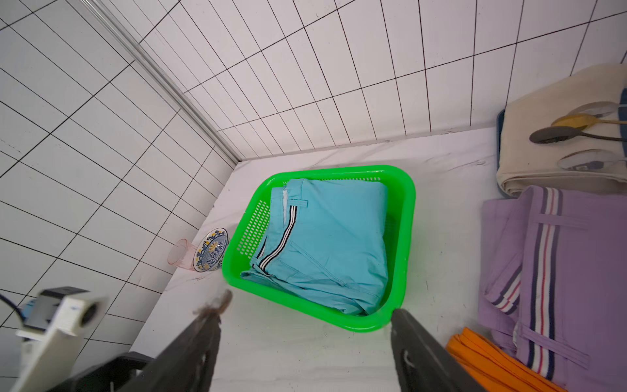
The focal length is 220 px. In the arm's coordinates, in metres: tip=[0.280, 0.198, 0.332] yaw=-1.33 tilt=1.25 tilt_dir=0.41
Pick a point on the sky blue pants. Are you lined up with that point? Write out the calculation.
Sky blue pants: pixel (326, 244)
Spot straight below the gripper: (415, 385)
Gap right in the image ≈ -0.090 m
Gap up in the image ≈ 0.192 m
Image right, in the arm's axes = (cos(yaw), sin(yaw)) = (cos(-1.33), sin(-1.33)) = (0.238, -0.971)
Image up, in the arm's axes = (-sin(yaw), cos(yaw)) = (0.971, 0.238)
Move = gap right × image right + gap up × image up = -0.090 × (0.238, -0.971) + 0.192 × (0.971, 0.238) = (0.165, 0.133) m
Target = tip + move = (0.280, 0.198) + (0.165, 0.133) = (0.445, 0.331) m
Length of the move = √(0.165² + 0.133²) = 0.212 m
Lined up (within 0.02 m)? 0.212 ≥ 0.02, so no
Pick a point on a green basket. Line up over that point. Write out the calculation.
Green basket: pixel (406, 237)
Spot straight below the gripper: (415, 385)
Gap right in the image ≈ 0.047 m, ignoring height (the point only appears left of the landing spot because of the viewpoint)
Gap up in the image ≈ 0.149 m
Image right, in the arm's axes = (cos(yaw), sin(yaw)) = (cos(-1.33), sin(-1.33)) = (0.238, -0.971)
Image up, in the arm's axes = (-sin(yaw), cos(yaw)) = (0.971, 0.238)
Move = gap right × image right + gap up × image up = 0.047 × (0.238, -0.971) + 0.149 × (0.971, 0.238) = (0.156, -0.010) m
Target = tip + move = (0.280, 0.198) + (0.156, -0.010) = (0.436, 0.188) m
Length of the move = √(0.156² + (-0.010)²) = 0.156 m
Lined up before moving (within 0.02 m)? 0.156 ≥ 0.02, so no
